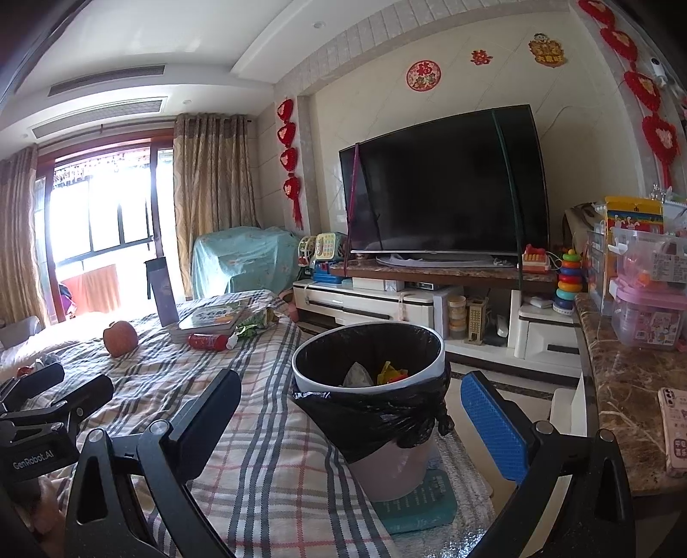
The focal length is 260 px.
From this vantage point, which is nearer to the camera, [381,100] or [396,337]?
[396,337]

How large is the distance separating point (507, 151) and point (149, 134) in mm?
3092

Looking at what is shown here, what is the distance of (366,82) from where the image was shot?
4.825 feet

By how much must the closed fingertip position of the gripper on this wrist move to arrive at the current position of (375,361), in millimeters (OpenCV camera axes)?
(44, 76, 310)

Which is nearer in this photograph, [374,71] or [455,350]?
[455,350]

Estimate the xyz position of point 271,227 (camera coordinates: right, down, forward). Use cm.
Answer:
(-78.9, -67.9, 254.0)

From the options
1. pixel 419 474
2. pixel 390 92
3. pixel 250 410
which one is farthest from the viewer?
pixel 390 92

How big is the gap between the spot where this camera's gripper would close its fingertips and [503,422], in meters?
0.08

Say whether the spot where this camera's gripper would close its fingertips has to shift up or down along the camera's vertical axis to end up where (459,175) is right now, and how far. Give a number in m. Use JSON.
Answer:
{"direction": "up", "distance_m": 0.602}

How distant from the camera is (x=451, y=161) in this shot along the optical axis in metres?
1.09

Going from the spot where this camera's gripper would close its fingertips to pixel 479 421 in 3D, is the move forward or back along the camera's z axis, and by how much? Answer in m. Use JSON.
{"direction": "back", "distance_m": 0.044}

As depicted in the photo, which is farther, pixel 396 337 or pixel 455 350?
pixel 455 350

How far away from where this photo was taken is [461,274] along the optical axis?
1.06 metres

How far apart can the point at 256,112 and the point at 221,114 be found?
16.74 inches

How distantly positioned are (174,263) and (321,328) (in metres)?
1.73

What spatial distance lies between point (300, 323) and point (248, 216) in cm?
151.9

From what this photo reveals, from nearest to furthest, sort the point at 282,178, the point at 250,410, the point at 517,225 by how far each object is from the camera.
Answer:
1. the point at 250,410
2. the point at 517,225
3. the point at 282,178

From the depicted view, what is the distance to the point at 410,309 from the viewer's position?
1267 mm

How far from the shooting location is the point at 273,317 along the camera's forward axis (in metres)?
0.54

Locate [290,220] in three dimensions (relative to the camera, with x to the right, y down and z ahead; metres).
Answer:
(-0.522, -0.668, 2.271)

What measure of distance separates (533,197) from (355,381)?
104.9cm

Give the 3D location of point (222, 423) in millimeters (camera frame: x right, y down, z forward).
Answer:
(-49, 50, 85)

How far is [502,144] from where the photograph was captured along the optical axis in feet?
2.83

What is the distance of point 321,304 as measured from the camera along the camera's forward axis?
1777 mm

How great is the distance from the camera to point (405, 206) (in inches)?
54.46

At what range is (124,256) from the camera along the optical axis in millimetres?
2759

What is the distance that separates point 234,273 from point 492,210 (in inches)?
67.08
